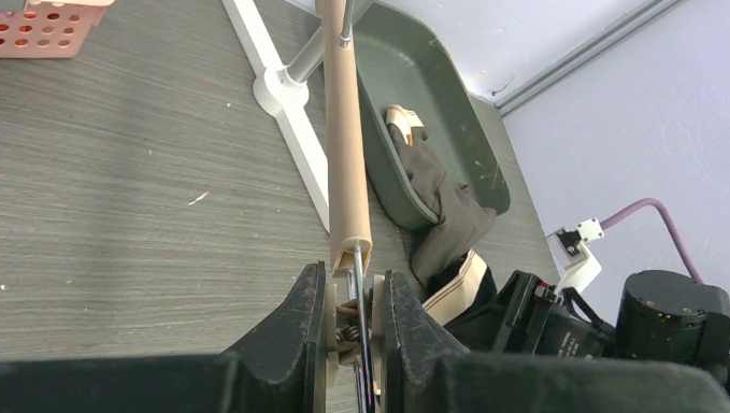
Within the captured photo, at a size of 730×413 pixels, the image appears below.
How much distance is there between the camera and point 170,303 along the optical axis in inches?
13.93

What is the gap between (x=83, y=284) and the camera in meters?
0.319

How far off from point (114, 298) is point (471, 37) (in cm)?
72.9

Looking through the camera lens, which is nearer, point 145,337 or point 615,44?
point 145,337

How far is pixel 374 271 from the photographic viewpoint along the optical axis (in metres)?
0.523

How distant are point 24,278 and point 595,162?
2.933 ft

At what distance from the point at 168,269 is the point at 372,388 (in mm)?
294

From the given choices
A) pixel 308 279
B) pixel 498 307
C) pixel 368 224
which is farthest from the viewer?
pixel 498 307

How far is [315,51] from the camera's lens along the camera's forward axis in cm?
47.4

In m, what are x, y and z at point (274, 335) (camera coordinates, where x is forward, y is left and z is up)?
(0.089, 0.018, -0.025)

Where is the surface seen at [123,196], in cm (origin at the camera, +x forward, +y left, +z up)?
(36.7, 19.3, 0.8)

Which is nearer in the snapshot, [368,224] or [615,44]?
[368,224]

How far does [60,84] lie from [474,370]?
1.438 ft

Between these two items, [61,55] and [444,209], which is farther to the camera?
[444,209]

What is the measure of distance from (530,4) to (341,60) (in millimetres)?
727

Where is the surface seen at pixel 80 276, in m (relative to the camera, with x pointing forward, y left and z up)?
(0.320, 0.201, -0.050)

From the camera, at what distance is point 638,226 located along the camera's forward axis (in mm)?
811

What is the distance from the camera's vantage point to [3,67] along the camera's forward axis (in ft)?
1.144

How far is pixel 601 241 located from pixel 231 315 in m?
0.719

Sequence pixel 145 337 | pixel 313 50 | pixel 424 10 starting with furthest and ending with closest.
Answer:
pixel 424 10 > pixel 313 50 > pixel 145 337

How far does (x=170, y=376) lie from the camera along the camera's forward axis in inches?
1.31

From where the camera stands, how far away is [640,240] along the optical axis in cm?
80.5

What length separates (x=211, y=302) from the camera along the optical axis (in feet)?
1.236
